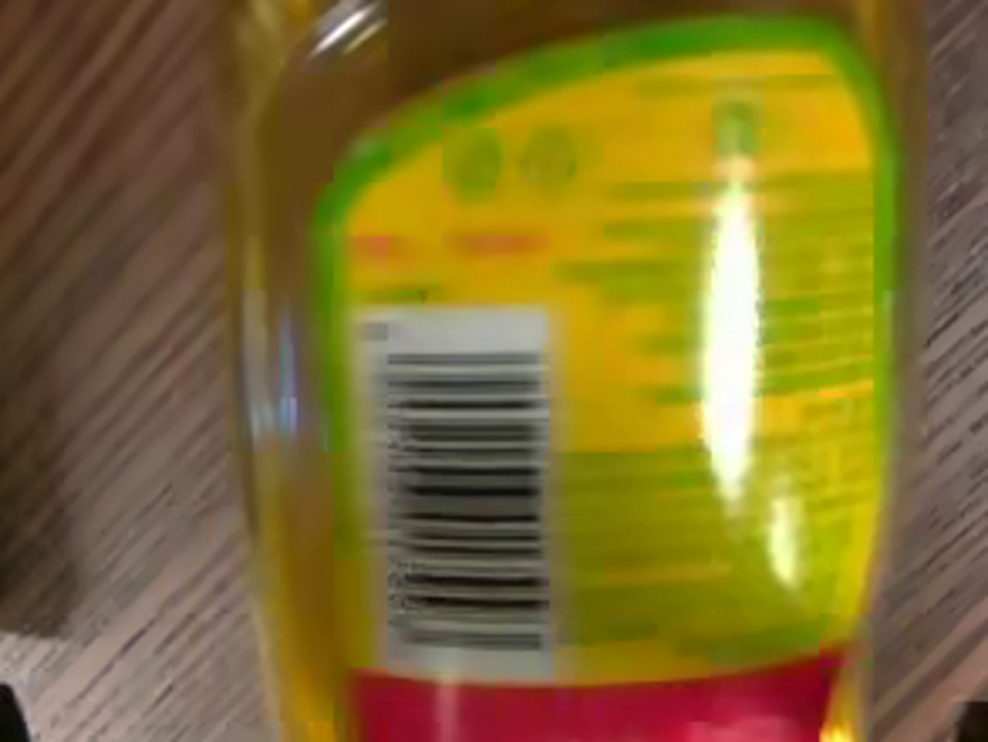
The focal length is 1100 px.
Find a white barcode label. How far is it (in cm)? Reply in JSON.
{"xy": [453, 362], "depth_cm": 8.3}
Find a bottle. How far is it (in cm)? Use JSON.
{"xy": [581, 48], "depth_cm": 8.1}
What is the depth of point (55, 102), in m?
0.13
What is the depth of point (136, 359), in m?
0.13
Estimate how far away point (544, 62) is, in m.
0.08
